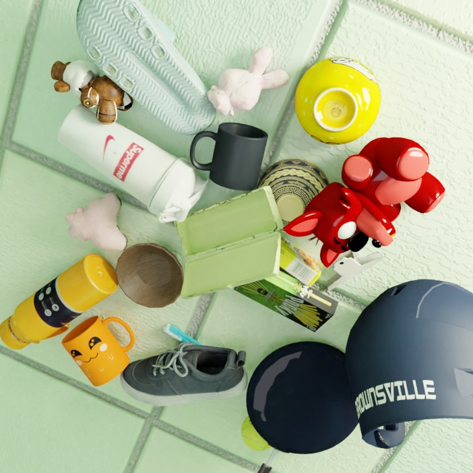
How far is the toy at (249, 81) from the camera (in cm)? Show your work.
Opposite edges: (207, 97), (273, 53)
True size across the line of sight ≈ 11.0 cm
Size in pixels = √((273 − 207)² + (97 − 53)²) = 79 px
Focal length ≈ 620 px
Distance from the camera = focal length × true size ÷ size in pixels = 620 × 11.0 ÷ 79 = 86.3 cm
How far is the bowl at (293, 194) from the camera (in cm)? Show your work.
Opposite edges: (276, 205), (324, 173)
True size across the line of sight ≈ 8.4 cm
Size in pixels = √((324 − 276)² + (205 − 173)²) = 58 px
Distance from the camera = focal length × true size ÷ size in pixels = 620 × 8.4 ÷ 58 = 89.8 cm
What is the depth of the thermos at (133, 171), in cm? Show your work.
Opposite edges: (71, 110), (193, 206)
True size across the line of sight ≈ 23.0 cm
Size in pixels = √((193 − 71)² + (206 − 110)²) = 155 px
Distance from the camera = focal length × true size ÷ size in pixels = 620 × 23.0 ÷ 155 = 92.0 cm
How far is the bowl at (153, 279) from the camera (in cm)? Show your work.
Opposite edges: (116, 274), (183, 274)
True size across the line of sight ≈ 11.0 cm
Size in pixels = 183 − 116 = 67 px
Distance from the camera = focal length × true size ÷ size in pixels = 620 × 11.0 ÷ 67 = 101.8 cm
